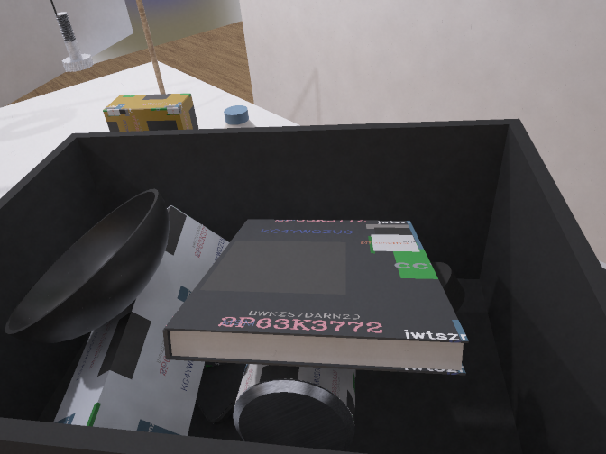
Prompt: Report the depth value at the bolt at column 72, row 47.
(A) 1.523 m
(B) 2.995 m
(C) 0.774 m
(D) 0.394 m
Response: C

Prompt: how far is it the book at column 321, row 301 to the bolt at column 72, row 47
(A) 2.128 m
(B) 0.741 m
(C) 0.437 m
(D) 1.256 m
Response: B

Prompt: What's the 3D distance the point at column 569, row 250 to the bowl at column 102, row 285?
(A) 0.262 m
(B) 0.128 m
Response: A

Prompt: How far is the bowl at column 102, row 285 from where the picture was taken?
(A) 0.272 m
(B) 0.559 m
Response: A

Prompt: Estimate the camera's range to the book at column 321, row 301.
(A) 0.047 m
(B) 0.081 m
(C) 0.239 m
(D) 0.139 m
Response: C

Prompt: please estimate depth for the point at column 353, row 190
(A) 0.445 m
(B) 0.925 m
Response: A

